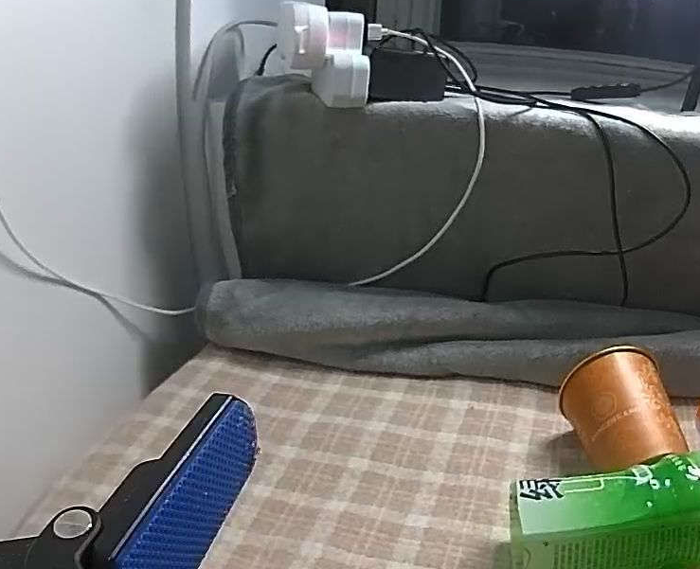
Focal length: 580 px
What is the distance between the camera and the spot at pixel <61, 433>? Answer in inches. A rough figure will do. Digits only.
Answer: 16
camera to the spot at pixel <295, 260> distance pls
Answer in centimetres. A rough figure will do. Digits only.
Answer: 52
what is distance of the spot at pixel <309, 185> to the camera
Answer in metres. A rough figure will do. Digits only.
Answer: 0.48
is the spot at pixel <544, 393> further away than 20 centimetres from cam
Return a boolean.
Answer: True
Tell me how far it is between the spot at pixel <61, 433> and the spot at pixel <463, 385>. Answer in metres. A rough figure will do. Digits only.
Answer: 0.32
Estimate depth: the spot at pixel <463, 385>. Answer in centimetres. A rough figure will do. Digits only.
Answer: 44
